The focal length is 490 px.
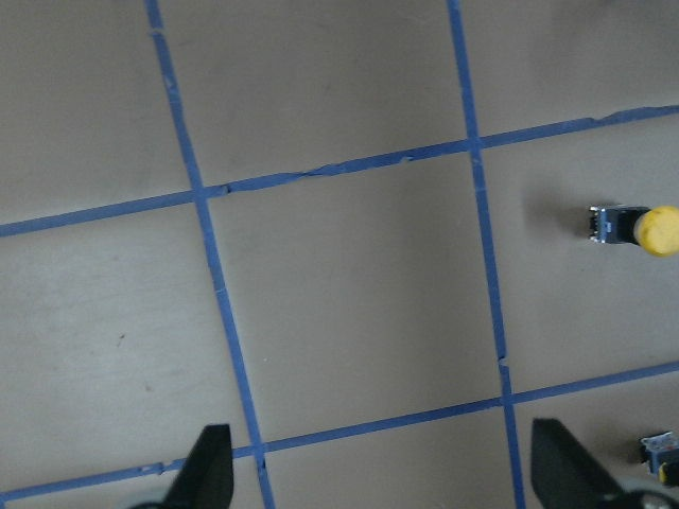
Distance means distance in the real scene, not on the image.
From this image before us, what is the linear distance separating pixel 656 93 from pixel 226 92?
36.5cm

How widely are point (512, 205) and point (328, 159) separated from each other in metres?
0.167

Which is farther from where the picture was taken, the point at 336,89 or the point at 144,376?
the point at 144,376

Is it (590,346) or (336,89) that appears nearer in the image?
(336,89)

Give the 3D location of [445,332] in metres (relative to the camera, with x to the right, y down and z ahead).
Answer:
(0.096, 0.070, 0.455)

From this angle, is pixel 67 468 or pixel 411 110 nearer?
pixel 411 110

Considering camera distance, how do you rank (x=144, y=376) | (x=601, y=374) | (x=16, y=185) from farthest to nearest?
(x=601, y=374) > (x=144, y=376) > (x=16, y=185)

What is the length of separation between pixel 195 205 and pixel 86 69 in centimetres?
13.4

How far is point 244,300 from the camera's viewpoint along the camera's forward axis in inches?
17.15

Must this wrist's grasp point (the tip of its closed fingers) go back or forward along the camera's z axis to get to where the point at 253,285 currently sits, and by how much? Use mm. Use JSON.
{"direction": "forward", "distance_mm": 273}

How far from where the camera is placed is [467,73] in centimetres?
40.9

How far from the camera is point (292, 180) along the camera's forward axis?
41.8 cm

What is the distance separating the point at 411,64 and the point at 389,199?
0.112 meters

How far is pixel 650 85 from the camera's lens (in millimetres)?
421

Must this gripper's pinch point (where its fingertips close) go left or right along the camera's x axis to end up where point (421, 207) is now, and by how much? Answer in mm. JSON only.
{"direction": "right", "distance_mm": 58}

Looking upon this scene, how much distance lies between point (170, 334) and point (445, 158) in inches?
11.24

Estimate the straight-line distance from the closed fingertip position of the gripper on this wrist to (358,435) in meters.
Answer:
0.327

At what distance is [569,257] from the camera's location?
17.65 inches

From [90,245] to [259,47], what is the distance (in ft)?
0.712

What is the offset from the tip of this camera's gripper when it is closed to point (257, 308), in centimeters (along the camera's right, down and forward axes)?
(-8.6, -1.2, 27.7)

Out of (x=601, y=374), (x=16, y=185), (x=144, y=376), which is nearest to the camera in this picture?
(x=16, y=185)

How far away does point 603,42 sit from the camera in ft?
1.348

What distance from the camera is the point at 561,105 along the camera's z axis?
420 mm

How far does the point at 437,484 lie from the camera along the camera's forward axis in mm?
484

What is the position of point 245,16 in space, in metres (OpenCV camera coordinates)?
(-0.075, -0.190, 0.389)

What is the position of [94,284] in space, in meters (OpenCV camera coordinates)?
(-0.212, 0.025, 0.424)

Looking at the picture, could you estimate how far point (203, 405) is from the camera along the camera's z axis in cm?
45.2
